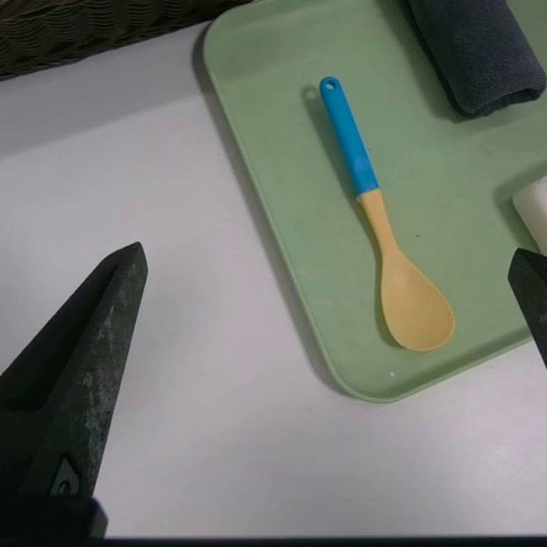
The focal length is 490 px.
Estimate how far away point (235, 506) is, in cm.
27.5
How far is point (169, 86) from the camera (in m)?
0.316
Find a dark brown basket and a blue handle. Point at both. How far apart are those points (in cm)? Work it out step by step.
Dark brown basket: pixel (37, 31), depth ≈ 25.8 cm
Blue handle: pixel (331, 90), depth ≈ 30.4 cm
Gap in the image plane ≈ 16.1 cm
Depth gap = 30.4 - 25.8 = 4.6 cm
Total distance = sqrt(gap in the image plane^2 + depth gap^2) = sqrt(16.1^2 + 4.6^2) = 16.7 cm
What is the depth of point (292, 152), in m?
0.315
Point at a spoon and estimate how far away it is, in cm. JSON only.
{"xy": [419, 317], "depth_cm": 29.6}
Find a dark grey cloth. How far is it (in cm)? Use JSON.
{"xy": [480, 52], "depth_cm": 29.5}
